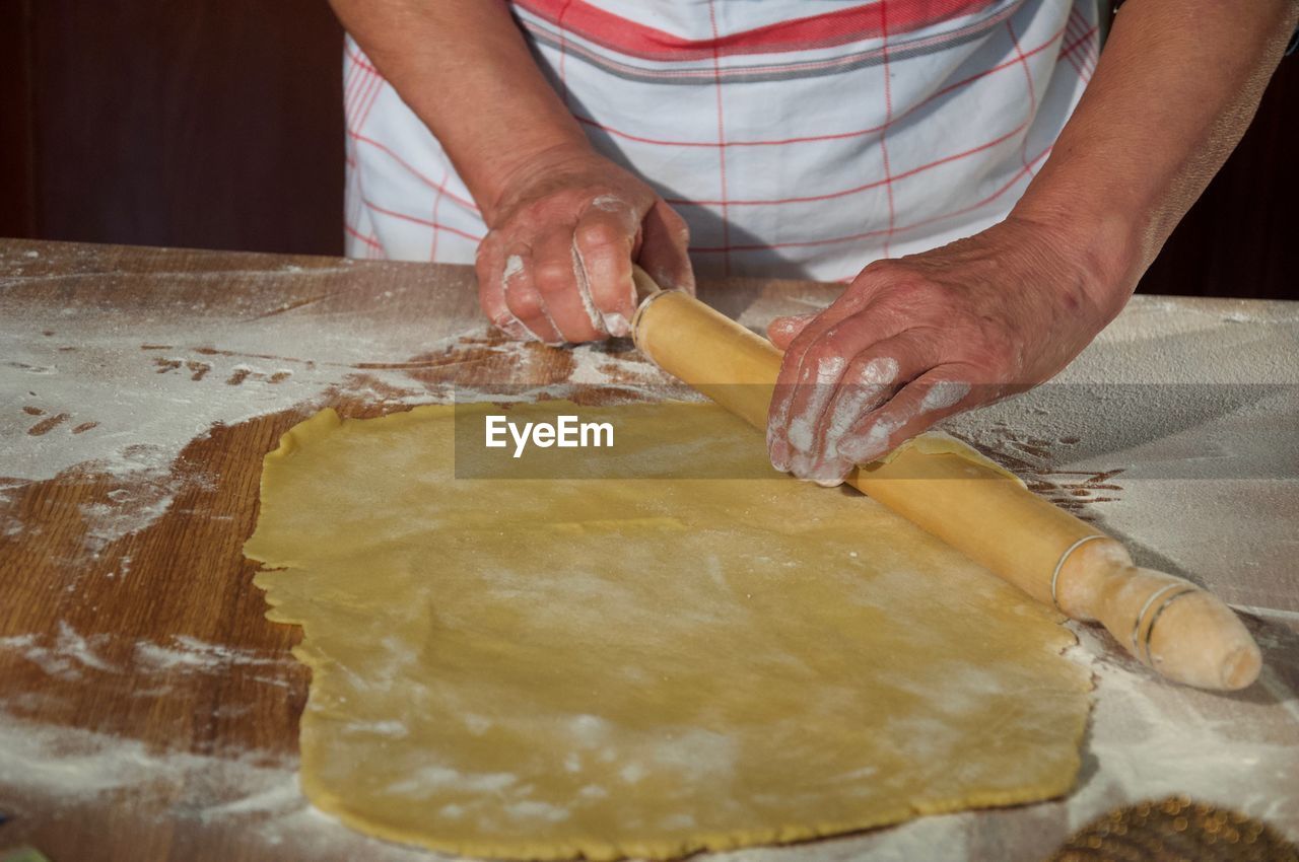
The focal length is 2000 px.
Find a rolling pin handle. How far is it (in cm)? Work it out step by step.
Location: (1160, 620)
Opposite edges: (1064, 565), (1256, 674)
Span in the image = √((1256 - 1064)² + (674 - 565)²) = 221 px
True span ≈ 7.8 cm
Distance from the camera = focal length × true span / span in the image = 2000 × 7.8 / 221 = 70.6 cm
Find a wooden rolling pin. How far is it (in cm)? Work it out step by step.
Location: (975, 510)
Opposite edges: (638, 313), (1256, 676)
Span in the image = √((1256 - 638)² + (676 - 313)²) = 717 px
True span ≈ 27.7 cm
Distance from the camera = focal length × true span / span in the image = 2000 × 27.7 / 717 = 77.3 cm
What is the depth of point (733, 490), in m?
0.849
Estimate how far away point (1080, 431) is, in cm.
91.8
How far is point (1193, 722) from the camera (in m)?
0.706
